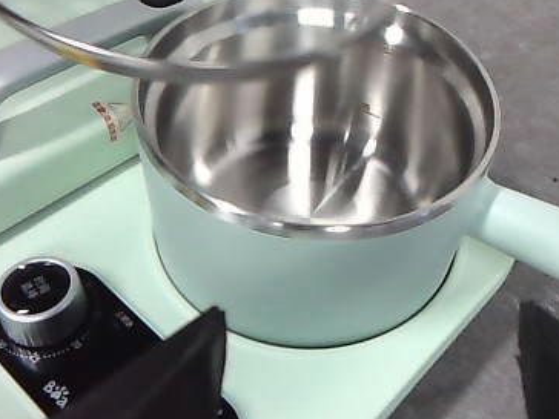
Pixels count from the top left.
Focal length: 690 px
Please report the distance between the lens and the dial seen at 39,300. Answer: 0.303 meters from the camera.
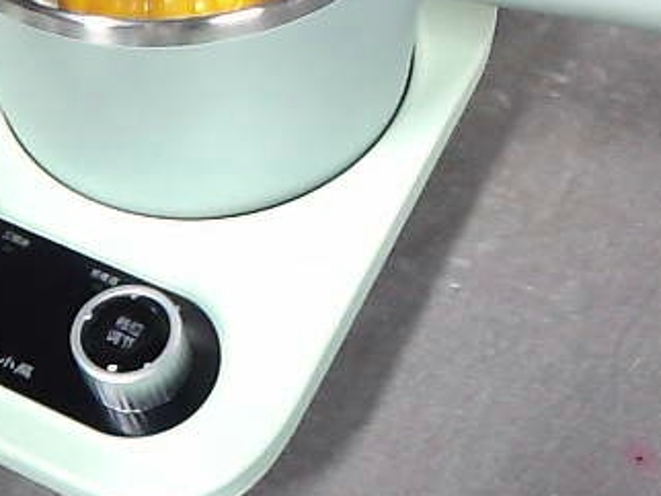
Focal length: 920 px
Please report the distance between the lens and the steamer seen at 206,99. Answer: 0.261 meters from the camera.
